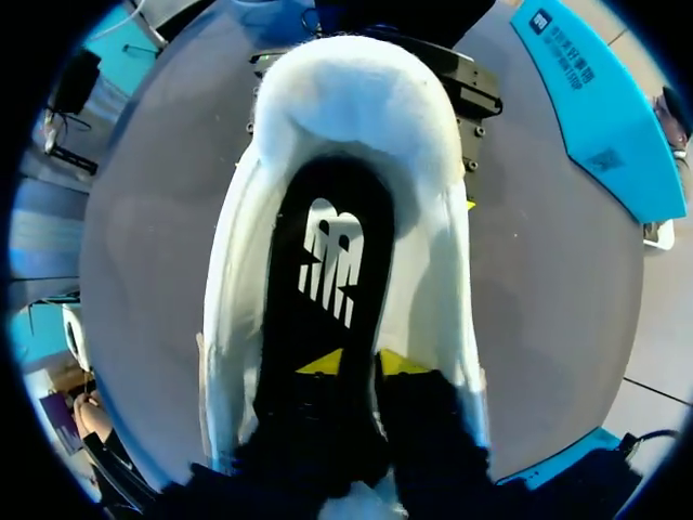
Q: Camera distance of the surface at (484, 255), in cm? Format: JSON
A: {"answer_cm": 15.2}
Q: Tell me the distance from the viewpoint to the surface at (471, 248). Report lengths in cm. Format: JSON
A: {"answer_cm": 15.1}
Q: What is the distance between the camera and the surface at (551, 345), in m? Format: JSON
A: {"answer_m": 0.155}
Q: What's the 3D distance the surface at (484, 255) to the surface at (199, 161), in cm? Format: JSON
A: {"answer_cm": 24.3}
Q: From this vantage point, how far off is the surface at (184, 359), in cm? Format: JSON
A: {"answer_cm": 14.3}
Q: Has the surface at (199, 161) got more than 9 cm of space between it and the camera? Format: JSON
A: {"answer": true}
